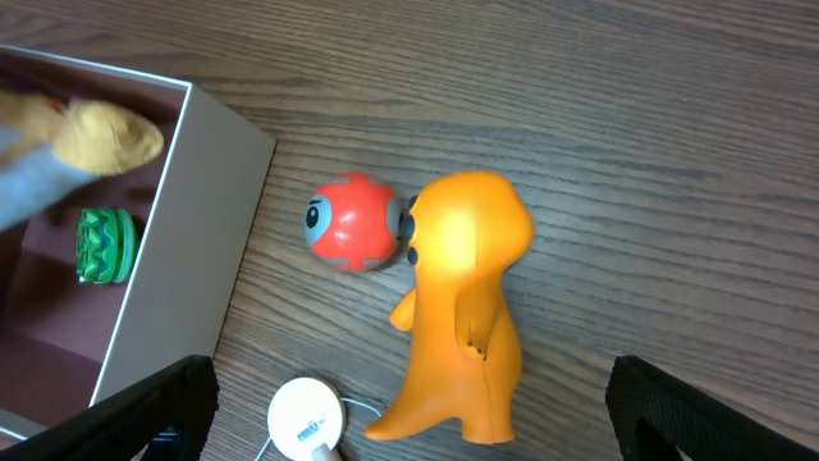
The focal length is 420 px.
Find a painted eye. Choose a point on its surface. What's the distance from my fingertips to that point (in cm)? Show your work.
Where the fingertips would meet: at (404, 381), depth ≈ 9.5 cm
Painted eye: at (320, 210), depth ≈ 22.7 cm
Ahead = object depth − fingertip depth = 22.7 − 9.5 = 13.2 cm
Right of the fingertips ≈ -4.6 cm
Down from the fingertips ≈ -4.5 cm
Total distance = √(ahead² + right² + down²) = √(13.2² + (-4.6)² + (-4.5)²) = 14.7 cm
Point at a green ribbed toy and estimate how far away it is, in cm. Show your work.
Location: (106, 232)
Edges: (106, 209), (106, 283)
Size in the image = 283 − 209 = 74 px
True size ≈ 5.0 cm
Distance = focal length × true size ÷ size in the image = 420 × 5.0 ÷ 74 = 28.4 cm
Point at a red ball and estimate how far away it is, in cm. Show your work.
Location: (353, 209)
Edges: (346, 269), (357, 173)
Size in the image = √((357 − 346)² + (269 − 173)²) = 97 px
True size ≈ 5.4 cm
Distance = focal length × true size ÷ size in the image = 420 × 5.4 ÷ 97 = 23.4 cm
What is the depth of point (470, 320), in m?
0.189
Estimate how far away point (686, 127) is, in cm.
25.3
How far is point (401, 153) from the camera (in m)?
0.283
